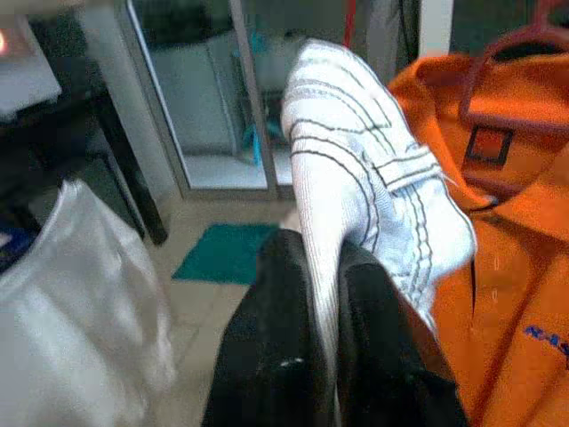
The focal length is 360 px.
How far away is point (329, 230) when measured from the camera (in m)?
0.081

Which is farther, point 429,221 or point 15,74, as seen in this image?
point 15,74

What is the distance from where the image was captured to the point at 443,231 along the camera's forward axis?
132 mm

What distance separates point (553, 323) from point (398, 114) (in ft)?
0.723

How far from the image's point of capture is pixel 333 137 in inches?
4.19

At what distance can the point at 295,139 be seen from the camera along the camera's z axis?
0.347ft

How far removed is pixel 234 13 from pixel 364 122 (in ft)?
3.727

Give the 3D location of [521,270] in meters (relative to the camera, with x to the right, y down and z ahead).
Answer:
(0.174, 0.041, 0.262)

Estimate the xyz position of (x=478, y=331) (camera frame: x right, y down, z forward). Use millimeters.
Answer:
(159, 96, 293)

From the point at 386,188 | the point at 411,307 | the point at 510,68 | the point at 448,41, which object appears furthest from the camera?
the point at 448,41

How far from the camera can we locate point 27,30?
85.9 centimetres

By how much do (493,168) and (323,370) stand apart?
23.4cm

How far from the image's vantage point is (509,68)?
0.231m

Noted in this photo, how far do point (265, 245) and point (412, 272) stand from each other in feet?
0.215

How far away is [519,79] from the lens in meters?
0.231

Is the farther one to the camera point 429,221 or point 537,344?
point 537,344

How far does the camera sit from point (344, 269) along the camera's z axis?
0.075 metres

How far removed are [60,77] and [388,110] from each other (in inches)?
41.85

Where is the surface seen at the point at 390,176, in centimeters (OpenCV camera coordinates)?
(3.6, -1.3, 12.2)

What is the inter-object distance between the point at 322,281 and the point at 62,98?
3.605 ft

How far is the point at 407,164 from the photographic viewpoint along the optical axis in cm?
13.0

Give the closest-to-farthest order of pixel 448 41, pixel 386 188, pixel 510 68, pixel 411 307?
pixel 411 307, pixel 386 188, pixel 510 68, pixel 448 41
